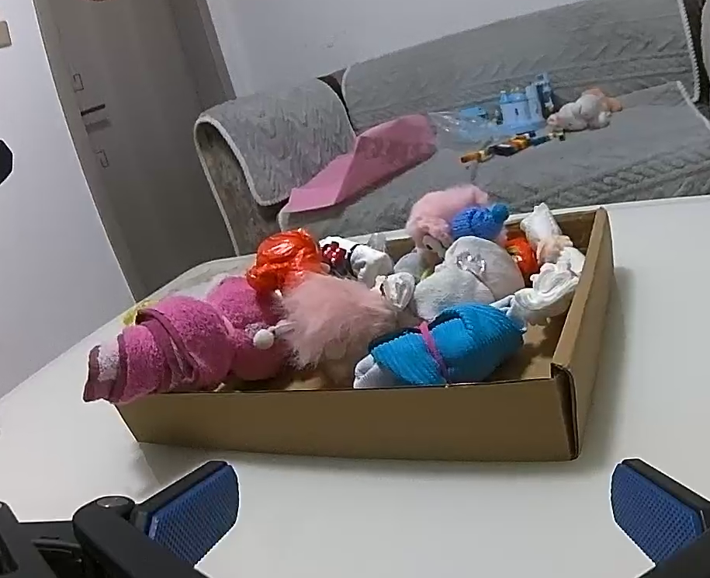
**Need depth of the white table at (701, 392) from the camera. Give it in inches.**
9.6 inches

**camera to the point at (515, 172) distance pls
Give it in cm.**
123.6 centimeters

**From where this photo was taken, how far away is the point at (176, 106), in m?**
2.174 meters

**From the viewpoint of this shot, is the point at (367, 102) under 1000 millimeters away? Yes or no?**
no

